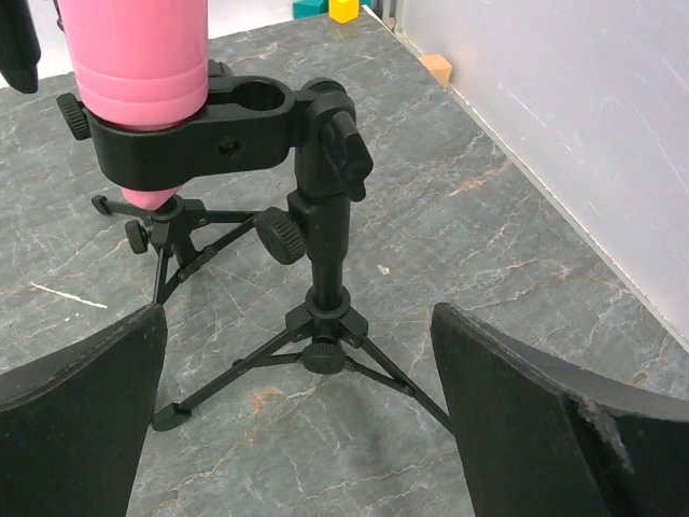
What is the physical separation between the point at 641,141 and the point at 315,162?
0.286 metres

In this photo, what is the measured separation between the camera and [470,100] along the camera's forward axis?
0.504 m

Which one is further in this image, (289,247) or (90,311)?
(90,311)

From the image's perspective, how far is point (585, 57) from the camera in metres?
0.360

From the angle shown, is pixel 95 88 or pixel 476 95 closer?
pixel 95 88

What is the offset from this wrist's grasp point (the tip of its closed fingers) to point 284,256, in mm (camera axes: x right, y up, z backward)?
(-7, 18, -21)

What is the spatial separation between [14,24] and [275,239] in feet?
0.363

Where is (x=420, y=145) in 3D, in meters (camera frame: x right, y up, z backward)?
(0.067, 0.100, -0.422)

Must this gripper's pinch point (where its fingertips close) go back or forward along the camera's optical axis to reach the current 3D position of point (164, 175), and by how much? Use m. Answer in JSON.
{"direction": "back", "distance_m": 0.022}

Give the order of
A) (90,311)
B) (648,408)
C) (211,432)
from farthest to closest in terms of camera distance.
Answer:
(90,311) → (211,432) → (648,408)

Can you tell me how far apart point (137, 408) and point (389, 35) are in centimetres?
51.9

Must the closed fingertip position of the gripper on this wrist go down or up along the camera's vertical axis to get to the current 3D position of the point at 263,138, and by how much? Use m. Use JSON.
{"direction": "up", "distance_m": 0.053}

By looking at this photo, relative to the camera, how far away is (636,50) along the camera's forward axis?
12.68 inches

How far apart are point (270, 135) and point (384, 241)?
227 mm

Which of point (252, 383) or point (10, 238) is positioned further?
point (10, 238)

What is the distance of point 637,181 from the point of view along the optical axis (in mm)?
348

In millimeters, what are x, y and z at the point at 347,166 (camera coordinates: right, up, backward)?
(1, 27, -138)

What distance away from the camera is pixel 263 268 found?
0.339 m

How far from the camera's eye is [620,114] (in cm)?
34.7

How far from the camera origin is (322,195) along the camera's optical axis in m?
0.169

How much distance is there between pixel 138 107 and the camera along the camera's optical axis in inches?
4.34

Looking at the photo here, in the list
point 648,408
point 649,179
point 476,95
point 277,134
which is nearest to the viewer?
point 648,408

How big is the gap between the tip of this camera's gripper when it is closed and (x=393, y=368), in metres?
0.117

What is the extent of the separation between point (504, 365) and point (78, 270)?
333 mm

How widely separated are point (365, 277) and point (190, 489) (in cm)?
17.5

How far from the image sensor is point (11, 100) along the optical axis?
46.3 cm

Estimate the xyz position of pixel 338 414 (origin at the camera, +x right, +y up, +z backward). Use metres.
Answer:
(-0.004, -0.093, -0.277)
